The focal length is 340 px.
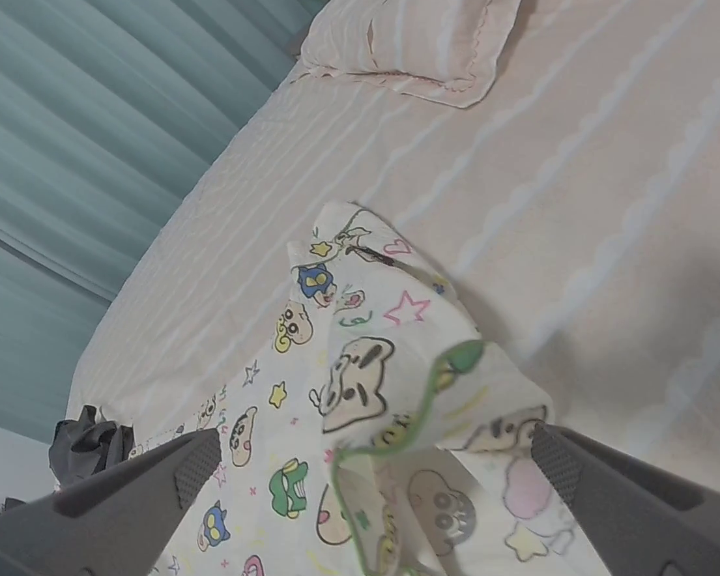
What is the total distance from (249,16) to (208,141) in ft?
1.774

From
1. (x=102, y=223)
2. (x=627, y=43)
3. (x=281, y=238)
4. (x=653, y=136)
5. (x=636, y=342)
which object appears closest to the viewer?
(x=636, y=342)

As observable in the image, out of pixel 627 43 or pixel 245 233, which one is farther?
pixel 245 233

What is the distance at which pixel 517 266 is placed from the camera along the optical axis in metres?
0.204

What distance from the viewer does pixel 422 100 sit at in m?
0.362

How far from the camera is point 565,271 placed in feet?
0.596

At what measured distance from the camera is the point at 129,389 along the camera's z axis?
57.8 centimetres

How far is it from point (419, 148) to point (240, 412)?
31.6 cm

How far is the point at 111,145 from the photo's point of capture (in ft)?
3.609

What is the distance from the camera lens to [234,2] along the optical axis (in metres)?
1.003

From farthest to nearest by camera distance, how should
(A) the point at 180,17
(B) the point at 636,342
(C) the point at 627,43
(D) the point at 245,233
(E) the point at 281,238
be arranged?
(A) the point at 180,17 → (D) the point at 245,233 → (E) the point at 281,238 → (C) the point at 627,43 → (B) the point at 636,342

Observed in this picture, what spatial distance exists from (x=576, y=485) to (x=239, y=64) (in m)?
1.534

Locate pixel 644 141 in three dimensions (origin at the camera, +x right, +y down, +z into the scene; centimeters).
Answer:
(19.6, -9.8, 17.5)

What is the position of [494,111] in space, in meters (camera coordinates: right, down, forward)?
(0.128, -0.166, 0.281)

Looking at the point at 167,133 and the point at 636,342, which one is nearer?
the point at 636,342

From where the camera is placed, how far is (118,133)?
3.566 feet

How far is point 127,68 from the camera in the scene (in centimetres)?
96.6

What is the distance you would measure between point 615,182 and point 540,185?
53 mm

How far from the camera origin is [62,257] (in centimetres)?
123.2

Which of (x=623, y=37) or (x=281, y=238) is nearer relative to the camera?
(x=623, y=37)

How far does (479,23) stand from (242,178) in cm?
54.7

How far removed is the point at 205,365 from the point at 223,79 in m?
1.242

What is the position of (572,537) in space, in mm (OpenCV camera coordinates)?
(89, 108, 109)
